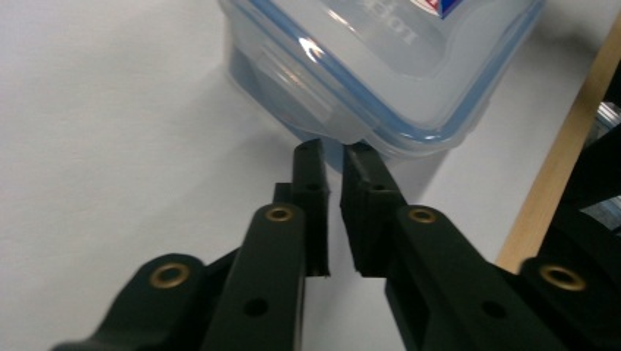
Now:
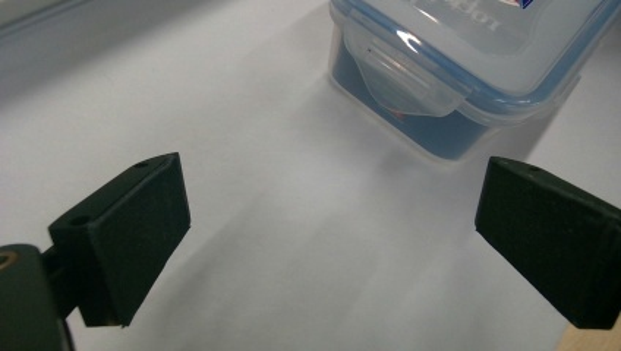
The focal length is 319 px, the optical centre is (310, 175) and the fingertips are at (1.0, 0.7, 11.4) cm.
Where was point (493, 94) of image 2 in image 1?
[400, 126]
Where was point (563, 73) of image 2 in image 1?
[474, 102]
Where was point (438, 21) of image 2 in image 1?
[349, 26]
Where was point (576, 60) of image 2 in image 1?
[488, 85]
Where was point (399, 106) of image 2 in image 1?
[300, 121]
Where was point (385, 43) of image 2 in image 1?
[281, 48]
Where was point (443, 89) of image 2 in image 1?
[347, 116]
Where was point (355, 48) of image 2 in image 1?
[246, 47]
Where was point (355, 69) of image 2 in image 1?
[250, 70]
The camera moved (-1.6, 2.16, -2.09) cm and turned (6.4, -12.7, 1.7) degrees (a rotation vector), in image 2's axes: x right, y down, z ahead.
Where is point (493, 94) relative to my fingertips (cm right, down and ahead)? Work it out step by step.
Same point in image 1: (400, 126)
Lens distortion: small
With the camera's turn undone = (400, 126) rotated by (-6.4, 12.7, -1.7) degrees = (480, 155)
Parallax in y = 155 - 94 = 61 px
Pixels from centre = 155 - 175 = -20 px
Depth = (focal length * move down - pixels from centre * move ahead) / parallax = (319 * 2.16 - (-20) * (-2.09)) / 61 = (689.04 - 41.8) / 61 = 647.24 / 61 = 10.6 cm
Right of the camera = (x - centre x) * depth / focal length = (493 - 310) * 10.6 / 319 = 6.1 cm
Down from the camera = (y - centre y) * depth / focal length = (94 - 175) * 10.6 / 319 = -2.7 cm
Offset = (right, down, depth) - fingertips = (6.1, -2.7, 10.6) - (1.0, 0.7, 11.4) = (5.1, -3.4, -0.8) cm
Between the fingers? no
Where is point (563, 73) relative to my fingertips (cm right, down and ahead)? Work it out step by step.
Same point in image 1: (474, 102)
Lens distortion: small
With the camera's turn undone = (474, 102) rotated by (-6.4, 12.7, -1.7) degrees = (569, 124)
Parallax in y = 124 - 73 = 51 px
Pixels from centre = 124 - 175 = -51 px
Depth = (focal length * move down - pixels from centre * move ahead) / parallax = (319 * 2.16 - (-51) * (-2.09)) / 51 = (689.04 - 106.59) / 51 = 582.45 / 51 = 11.4 cm
Right of the camera = (x - centre x) * depth / focal length = (563 - 310) * 11.4 / 319 = 9.0 cm
Down from the camera = (y - centre y) * depth / focal length = (73 - 175) * 11.4 / 319 = -3.6 cm
Offset = (right, down, depth) - fingertips = (9.0, -3.6, 11.4) - (1.0, 0.7, 11.4) = (8.0, -4.3, 0.0) cm
Between the fingers? no
